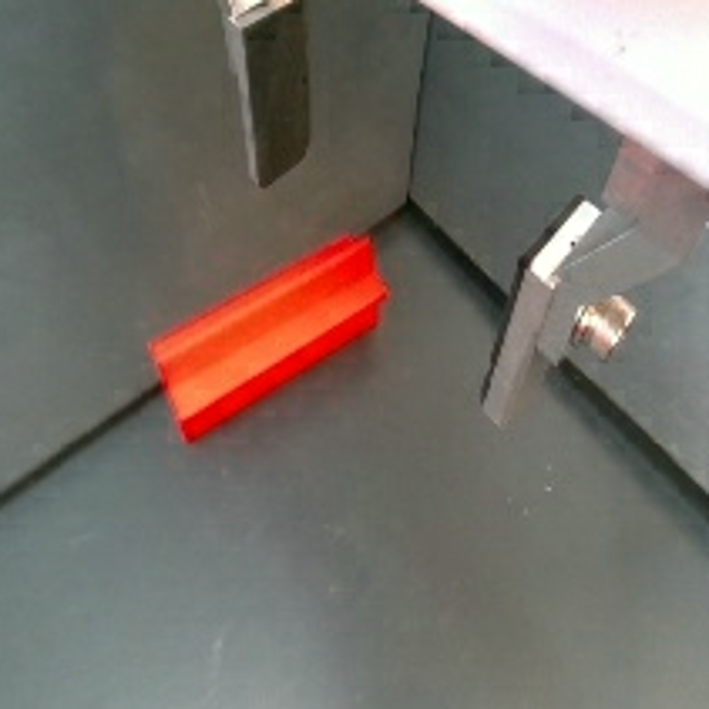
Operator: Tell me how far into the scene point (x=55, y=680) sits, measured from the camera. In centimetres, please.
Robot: 18.0 cm
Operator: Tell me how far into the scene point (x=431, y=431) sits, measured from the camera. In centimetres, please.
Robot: 23.3 cm
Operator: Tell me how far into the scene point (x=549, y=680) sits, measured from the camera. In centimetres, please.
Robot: 18.5 cm
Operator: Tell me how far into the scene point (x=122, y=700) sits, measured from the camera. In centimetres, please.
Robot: 17.8 cm
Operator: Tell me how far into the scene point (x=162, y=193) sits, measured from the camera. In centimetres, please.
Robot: 22.8 cm
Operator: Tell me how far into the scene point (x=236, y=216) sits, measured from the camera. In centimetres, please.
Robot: 24.5 cm
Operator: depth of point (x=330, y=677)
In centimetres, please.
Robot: 18.4 cm
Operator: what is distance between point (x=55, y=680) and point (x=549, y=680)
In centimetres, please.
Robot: 17.4 cm
